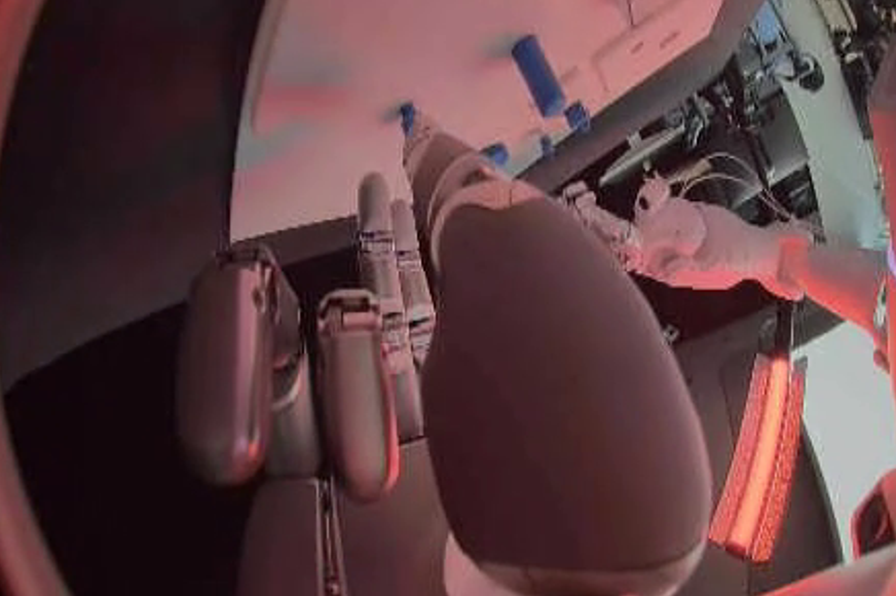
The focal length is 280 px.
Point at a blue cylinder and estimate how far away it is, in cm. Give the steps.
Position in the image: (549, 97)
Endpoints: (520, 39), (557, 114)
Span in the image = √((557 − 520)² + (114 − 39)²) = 84 px
True span ≈ 4.2 cm
Depth = focal length × true span / span in the image = 280 × 4.2 / 84 = 14.0 cm
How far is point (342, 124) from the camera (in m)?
0.131
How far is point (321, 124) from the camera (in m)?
0.122
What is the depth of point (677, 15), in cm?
16.6
